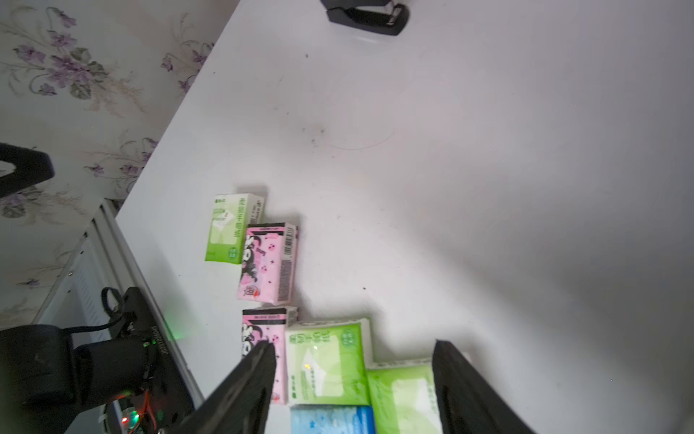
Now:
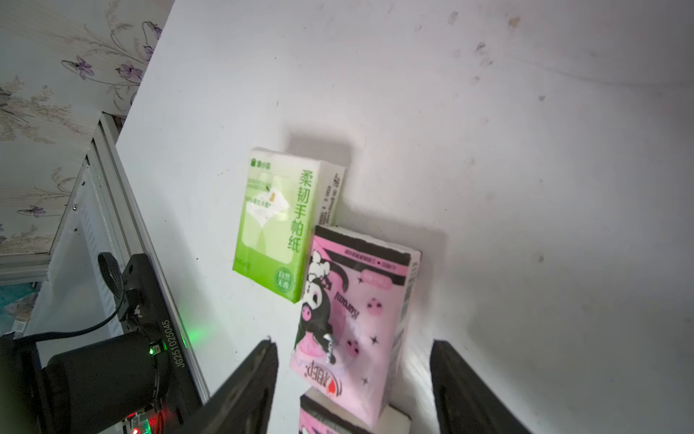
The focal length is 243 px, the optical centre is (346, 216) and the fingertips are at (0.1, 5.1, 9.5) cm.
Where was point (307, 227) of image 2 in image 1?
[243, 224]
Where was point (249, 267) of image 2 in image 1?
[214, 254]
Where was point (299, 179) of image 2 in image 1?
[238, 203]
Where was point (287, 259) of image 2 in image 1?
[234, 241]
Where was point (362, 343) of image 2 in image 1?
[267, 265]
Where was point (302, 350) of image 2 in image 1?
[242, 283]
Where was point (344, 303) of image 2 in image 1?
[259, 251]
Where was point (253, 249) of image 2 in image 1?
[216, 243]
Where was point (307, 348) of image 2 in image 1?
[244, 281]
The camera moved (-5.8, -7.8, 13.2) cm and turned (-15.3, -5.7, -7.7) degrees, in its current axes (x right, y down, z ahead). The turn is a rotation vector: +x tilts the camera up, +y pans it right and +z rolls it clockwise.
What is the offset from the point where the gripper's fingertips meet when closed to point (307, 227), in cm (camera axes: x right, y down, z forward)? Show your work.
In image 1: (243, 224)
Lens distortion: small
Corrected for the turn = (243, 224) rotated by (15.3, 5.7, 7.7) degrees = (272, 147)
Disparity in y = 147 - 227 = -80 px
Pixels from centre = 147 - 216 = -69 px
Depth = (focal length · move down - pixels from centre · move ahead) / disparity = (243 · (-7.8) - (-69) · 13.2) / (-80) = (-1895.4 - (-910.8)) / (-80) = -984.6 / (-80) = 12.3 cm
Right of the camera = (x - centre x) · depth / focal length = (307 - 346) · 12.3 / 243 = -2.0 cm
Down from the camera = (y - centre y) · depth / focal length = (227 - 216) · 12.3 / 243 = 0.6 cm
Offset = (right, down, depth) - fingertips = (-2.0, 0.6, 12.3) - (0.1, 5.1, 9.5) = (-2.1, -4.5, 2.8) cm
Would closing now pinch that exact spot? no
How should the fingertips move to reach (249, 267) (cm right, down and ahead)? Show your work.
In image 1: (214, 254)
Lens distortion: small
Corrected for the turn = (214, 254) rotated by (15.3, 5.7, 7.7) degrees = (244, 173)
Disparity in y = 173 - 267 = -94 px
Pixels from centre = 173 - 216 = -43 px
Depth = (focal length · move down - pixels from centre · move ahead) / disparity = (243 · (-7.8) - (-43) · 13.2) / (-94) = (-1895.4 - (-567.6)) / (-94) = -1327.8 / (-94) = 14.1 cm
Right of the camera ≈ -5.7 cm
Down from the camera ≈ 2.8 cm
Offset = (right, down, depth) - fingertips = (-5.7, 2.8, 14.1) - (0.1, 5.1, 9.5) = (-5.8, -2.3, 4.6) cm
Would closing now pinch that exact spot? no
